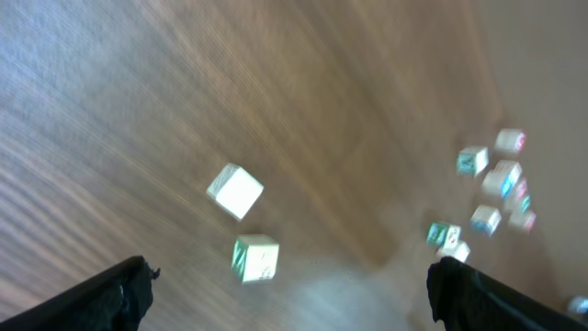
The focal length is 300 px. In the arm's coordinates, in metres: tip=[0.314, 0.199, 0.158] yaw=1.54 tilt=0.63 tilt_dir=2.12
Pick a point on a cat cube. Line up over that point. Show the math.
Cat cube: at (235, 188)
Going straight down, the gripper lands at: (182, 183)
Error right in the picture ≈ 0.035 m
Error up in the picture ≈ -0.003 m
Picture right, in the arm's axes = (cos(yaw), sin(yaw)) = (cos(1.54), sin(1.54)) = (0.031, 1.000)
Picture up, in the arm's axes = (-sin(yaw), cos(yaw)) = (-1.000, 0.031)
Move = error right × picture right + error up × picture up = 0.035 × (0.031, 1.000) + (-0.003) × (-1.000, 0.031) = (0.004, 0.035) m
Target = tip + move = (0.314, 0.199) + (0.004, 0.035) = (0.318, 0.234) m
Distance to move = √(0.004² + 0.035²) = 0.035 m
Already lined up (within 0.02 m)? 0.035 ≥ 0.02, so no
